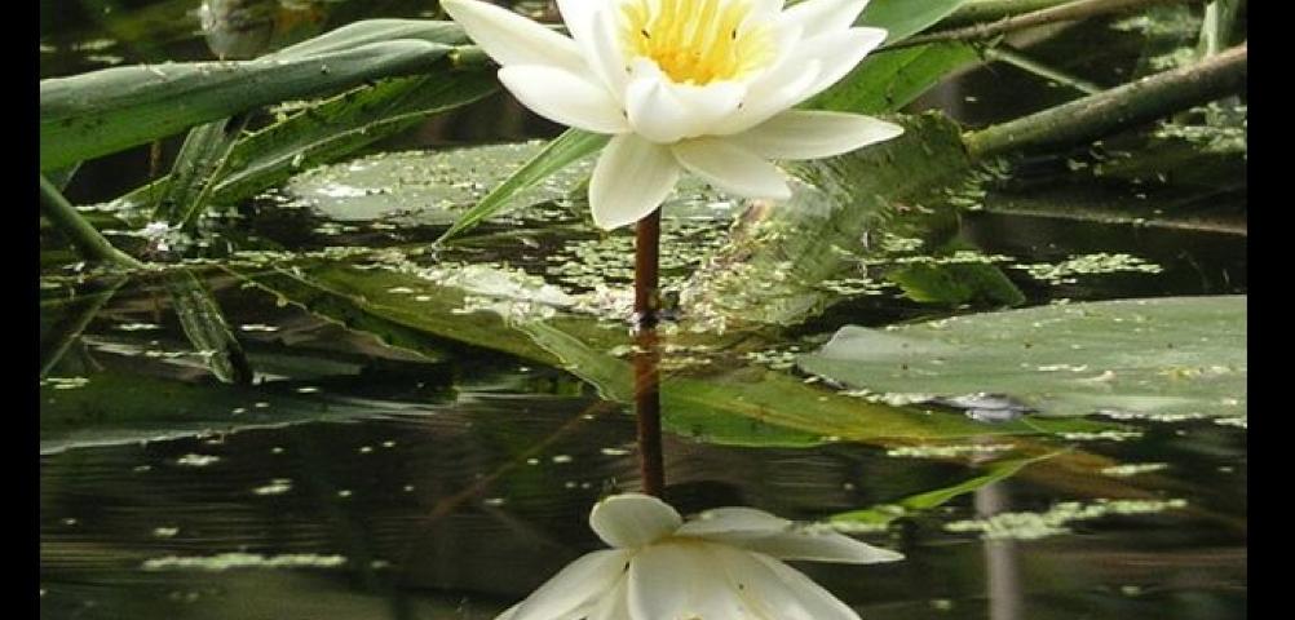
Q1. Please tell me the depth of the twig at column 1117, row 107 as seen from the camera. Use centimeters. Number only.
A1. 103.4

